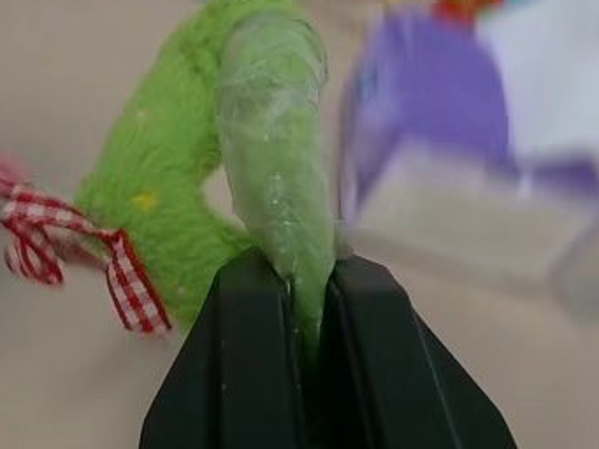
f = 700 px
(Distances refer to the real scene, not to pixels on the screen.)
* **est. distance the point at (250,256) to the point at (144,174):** 3.3 centimetres.
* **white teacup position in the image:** Not found.
